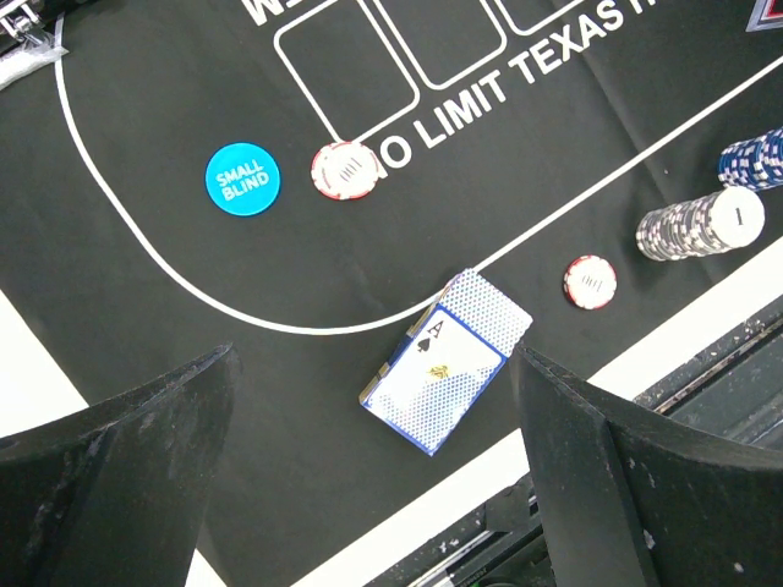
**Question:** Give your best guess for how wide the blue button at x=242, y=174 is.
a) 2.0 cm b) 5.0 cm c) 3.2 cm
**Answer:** b

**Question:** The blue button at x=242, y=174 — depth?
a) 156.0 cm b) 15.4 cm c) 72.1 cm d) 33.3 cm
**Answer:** d

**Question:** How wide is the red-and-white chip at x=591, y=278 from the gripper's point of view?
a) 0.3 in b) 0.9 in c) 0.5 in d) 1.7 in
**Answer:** d

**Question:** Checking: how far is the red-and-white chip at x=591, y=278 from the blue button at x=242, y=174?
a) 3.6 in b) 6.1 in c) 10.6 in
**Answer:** c

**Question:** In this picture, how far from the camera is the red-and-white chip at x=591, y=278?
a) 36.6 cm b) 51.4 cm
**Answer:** a

